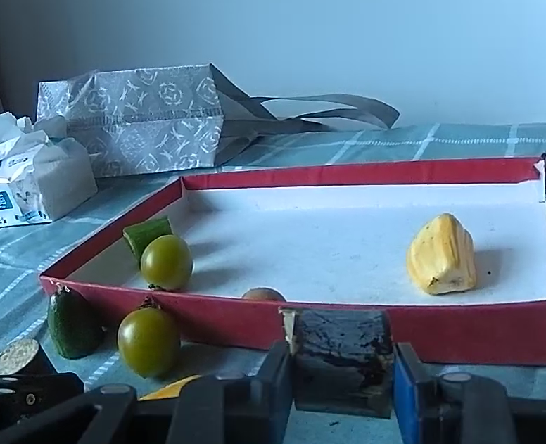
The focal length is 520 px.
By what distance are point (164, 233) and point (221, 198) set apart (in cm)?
10.2

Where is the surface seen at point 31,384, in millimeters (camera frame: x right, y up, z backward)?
(-105, -68, -200)

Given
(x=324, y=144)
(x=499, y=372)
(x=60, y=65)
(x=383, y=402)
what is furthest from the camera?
(x=60, y=65)

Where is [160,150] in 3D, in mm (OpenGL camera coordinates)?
(-133, 83, -603)

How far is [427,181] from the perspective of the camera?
388 mm

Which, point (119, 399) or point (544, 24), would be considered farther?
point (544, 24)

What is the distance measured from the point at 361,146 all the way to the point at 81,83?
0.369 meters

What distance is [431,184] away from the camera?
0.387 meters

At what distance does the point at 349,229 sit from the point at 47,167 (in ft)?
1.169

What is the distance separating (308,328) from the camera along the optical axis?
0.137 m

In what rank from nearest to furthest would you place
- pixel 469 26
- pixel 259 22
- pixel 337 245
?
pixel 337 245 < pixel 469 26 < pixel 259 22

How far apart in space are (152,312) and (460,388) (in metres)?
0.199

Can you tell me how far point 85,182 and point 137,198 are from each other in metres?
0.089

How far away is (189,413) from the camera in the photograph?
0.265ft

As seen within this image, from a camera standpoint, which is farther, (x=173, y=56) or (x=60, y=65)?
(x=60, y=65)

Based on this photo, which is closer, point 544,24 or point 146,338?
point 146,338

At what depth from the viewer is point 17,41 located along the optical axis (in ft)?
3.599

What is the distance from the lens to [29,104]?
1.155m

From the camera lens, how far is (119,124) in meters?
0.625

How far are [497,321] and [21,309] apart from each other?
328 millimetres

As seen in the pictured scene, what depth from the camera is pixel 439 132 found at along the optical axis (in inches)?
22.24

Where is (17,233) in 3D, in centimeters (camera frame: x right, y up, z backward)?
(-28.8, -1.3, -54.0)

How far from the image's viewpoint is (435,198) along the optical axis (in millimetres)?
382
